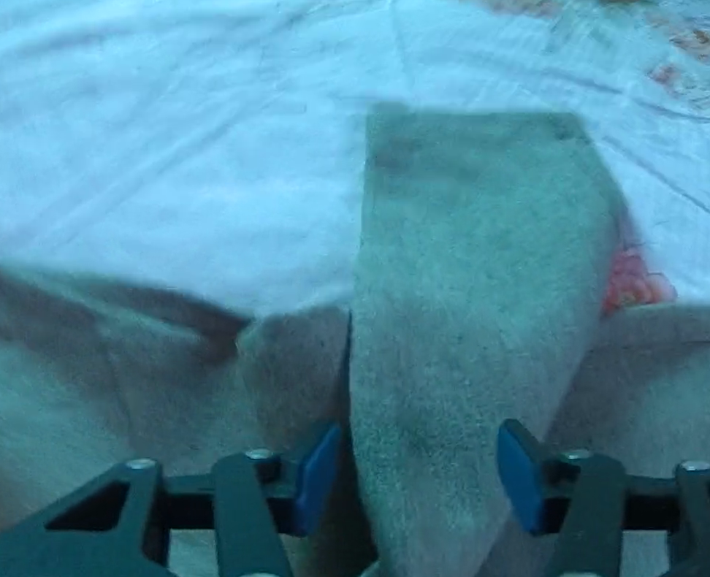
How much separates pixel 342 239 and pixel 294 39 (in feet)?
0.747

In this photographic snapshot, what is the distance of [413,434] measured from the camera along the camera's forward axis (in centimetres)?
16.0

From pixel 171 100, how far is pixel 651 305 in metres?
0.337

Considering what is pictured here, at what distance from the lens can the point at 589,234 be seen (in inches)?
9.22

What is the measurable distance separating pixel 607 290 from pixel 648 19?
418mm

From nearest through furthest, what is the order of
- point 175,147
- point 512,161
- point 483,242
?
1. point 483,242
2. point 512,161
3. point 175,147

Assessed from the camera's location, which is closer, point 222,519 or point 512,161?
point 222,519

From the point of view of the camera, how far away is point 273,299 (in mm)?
250

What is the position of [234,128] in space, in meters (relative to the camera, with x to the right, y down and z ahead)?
(-0.080, -0.103, 0.338)

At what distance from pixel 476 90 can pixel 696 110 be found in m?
0.190

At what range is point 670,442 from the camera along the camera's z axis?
193 millimetres

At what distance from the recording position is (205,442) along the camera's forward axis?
0.655 ft

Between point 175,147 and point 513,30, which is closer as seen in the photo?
point 175,147

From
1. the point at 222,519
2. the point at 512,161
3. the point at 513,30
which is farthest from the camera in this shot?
the point at 513,30

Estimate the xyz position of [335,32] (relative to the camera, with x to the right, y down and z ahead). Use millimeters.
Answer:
(-21, -212, 416)

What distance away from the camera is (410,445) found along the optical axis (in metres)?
0.158

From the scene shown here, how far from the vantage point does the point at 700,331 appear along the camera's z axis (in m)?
0.221

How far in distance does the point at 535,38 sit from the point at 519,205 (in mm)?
261

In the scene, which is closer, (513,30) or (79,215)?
(79,215)

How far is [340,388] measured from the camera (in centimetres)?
17.5

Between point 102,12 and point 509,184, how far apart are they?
492 millimetres

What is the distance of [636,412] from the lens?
0.663ft

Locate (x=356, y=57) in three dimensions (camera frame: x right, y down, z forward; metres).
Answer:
(-0.003, -0.175, 0.388)
